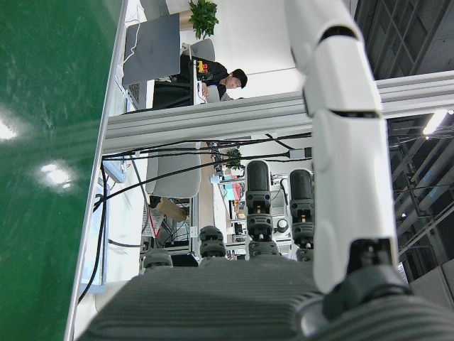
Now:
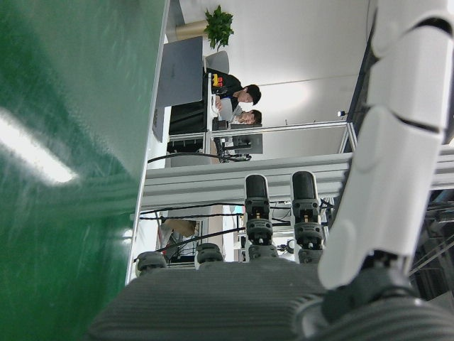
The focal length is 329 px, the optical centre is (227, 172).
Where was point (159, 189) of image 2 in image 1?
[129, 130]
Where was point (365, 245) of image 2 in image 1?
moved
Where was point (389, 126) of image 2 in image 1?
moved
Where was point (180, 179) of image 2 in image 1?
[149, 121]
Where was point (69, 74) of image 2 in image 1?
out of view
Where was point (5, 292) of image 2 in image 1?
out of view
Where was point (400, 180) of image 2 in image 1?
moved
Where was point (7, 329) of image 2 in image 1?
out of view
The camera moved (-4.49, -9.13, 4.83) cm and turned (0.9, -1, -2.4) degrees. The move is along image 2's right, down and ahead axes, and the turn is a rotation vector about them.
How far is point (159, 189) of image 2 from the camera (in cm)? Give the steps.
Same point in image 1: (129, 130)
Lens distortion: small
Corrected for the turn = (129, 130) rotated by (-0.9, 1, 2.4) degrees = (137, 132)
Parallax in y = 132 - 189 = -57 px
Pixels from centre = 132 - 172 = -40 px
Depth = (focal length * move down - pixels from centre * move ahead) / parallax = (329 * (-9.13) - (-40) * 4.83) / (-57) = (-3003.77 - (-193.2)) / (-57) = -2810.57 / (-57) = 49.3 cm
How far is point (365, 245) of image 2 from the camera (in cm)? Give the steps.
Same point in image 1: it moved, so can't triangulate
Depth by eye ≈ 8.4 cm
